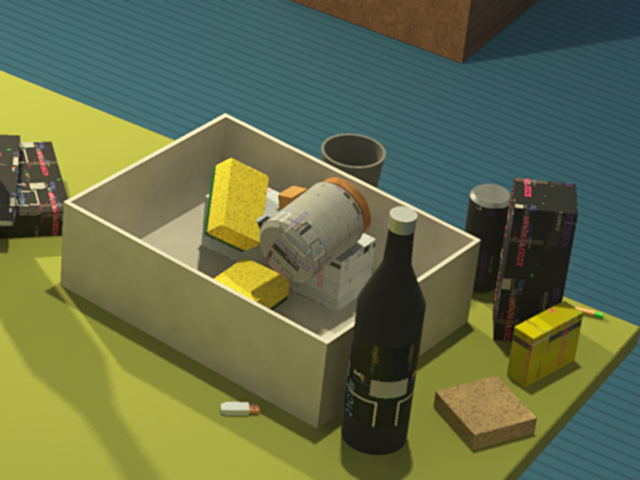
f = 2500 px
**Question:** What's the minimum gripper opening that fits around the bottle? Reply in plain English.
**Answer:** A grasp on the bottle requires a jaw opening of about 0.07 meters.

**Question:** Could you tell me whether the box @ x=534, y=252 would fit into a gap 0.13 meters wide?
**Answer:** yes

**Question:** wondering how long the box @ x=534, y=252 is
Reply in plain English.
**Answer:** The overall length of the box @ x=534, y=252 works out to 0.17 meters.

